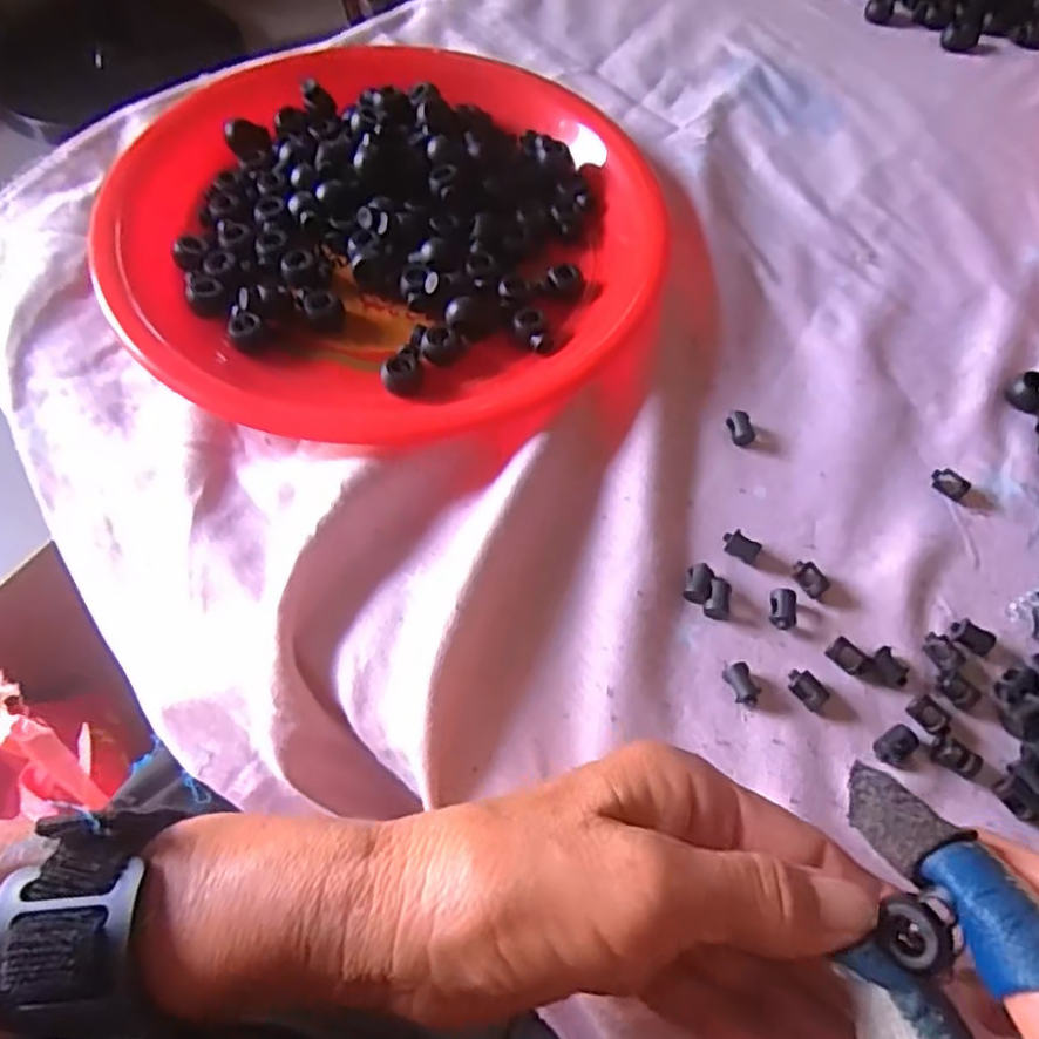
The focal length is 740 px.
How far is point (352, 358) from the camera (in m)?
0.34
